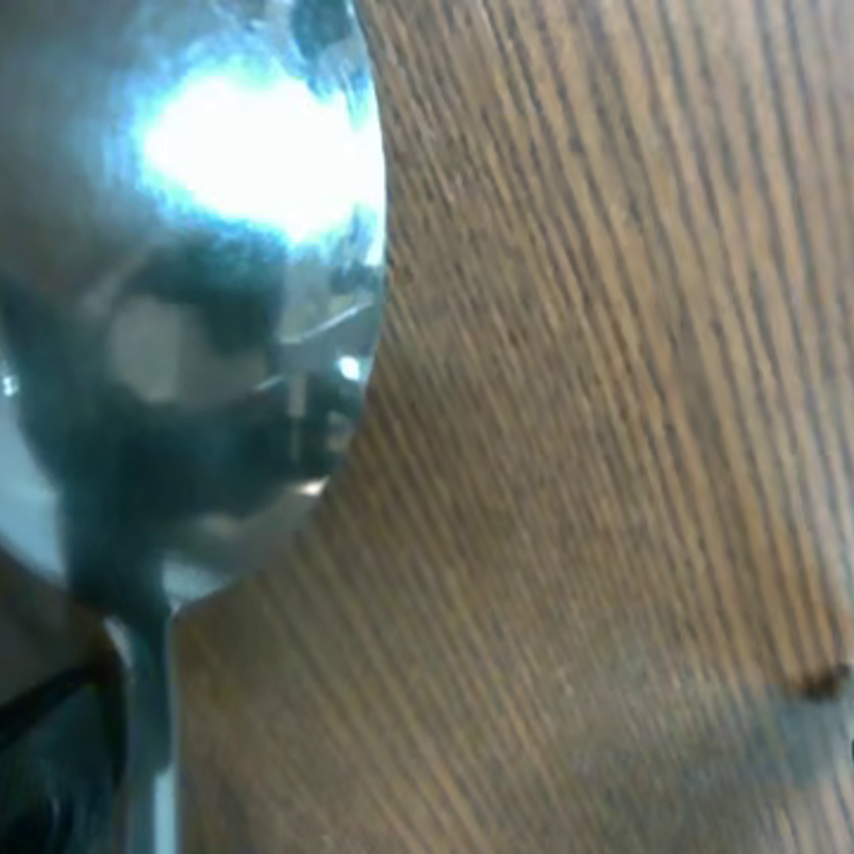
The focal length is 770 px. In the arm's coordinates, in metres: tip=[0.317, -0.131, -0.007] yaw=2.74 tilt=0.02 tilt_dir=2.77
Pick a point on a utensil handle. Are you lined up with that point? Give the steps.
Utensil handle: pixel (150, 781)
Spot straight below the gripper: (482, 680)
Offset right in the picture ≈ -0.044 m
Offset up in the picture ≈ -0.014 m
Picture right, in the arm's axes = (cos(yaw), sin(yaw)) = (cos(2.74), sin(2.74)) = (-0.920, 0.391)
Picture up, in the arm's axes = (-sin(yaw), cos(yaw)) = (-0.391, -0.920)
Move = offset right * picture right + offset up * picture up = -0.044 * (-0.920, 0.391) + (-0.014) * (-0.391, -0.920) = (0.046, -0.004) m
Goal = tip + move = (0.317, -0.131) + (0.046, -0.004) = (0.363, -0.135) m
Length of the move = sqrt(0.046^2 + (-0.004)^2) = 0.046 m
Lined up (within 0.02 m)? 0.046 >= 0.02, so no
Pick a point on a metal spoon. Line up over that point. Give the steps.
Metal spoon: pixel (141, 176)
Spot straight below the gripper: (482, 680)
Offset right in the picture ≈ -0.031 m
Offset up in the picture ≈ 0.063 m
Picture right, in the arm's axes = (cos(yaw), sin(yaw)) = (cos(2.74), sin(2.74)) = (-0.920, 0.391)
Picture up, in the arm's axes = (-sin(yaw), cos(yaw)) = (-0.391, -0.920)
Move = offset right * picture right + offset up * picture up = -0.031 * (-0.920, 0.391) + 0.063 * (-0.391, -0.920) = (0.004, -0.070) m
Goal = tip + move = (0.317, -0.131) + (0.004, -0.070) = (0.321, -0.201) m
Length of the move = sqrt(0.004^2 + (-0.070)^2) = 0.070 m
Already lined up (within 0.02 m)? 0.070 >= 0.02, so no
